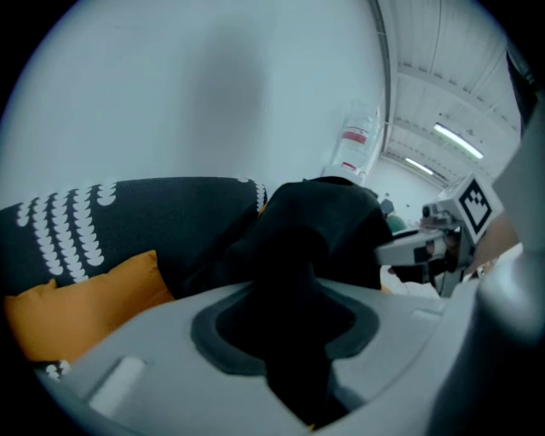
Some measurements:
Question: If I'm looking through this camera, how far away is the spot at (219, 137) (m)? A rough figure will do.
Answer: 0.37 m

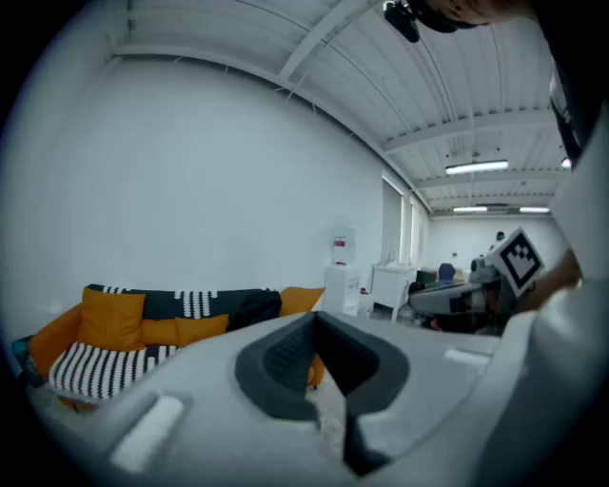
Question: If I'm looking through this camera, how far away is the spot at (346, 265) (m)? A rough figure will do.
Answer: 1.73 m

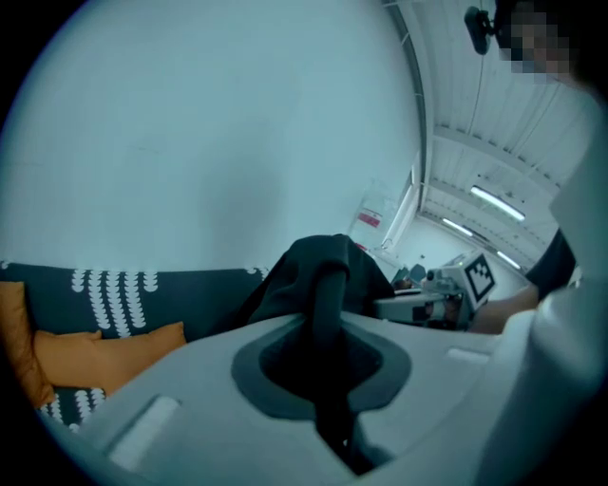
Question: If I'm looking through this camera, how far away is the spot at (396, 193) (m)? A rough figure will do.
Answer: 2.03 m

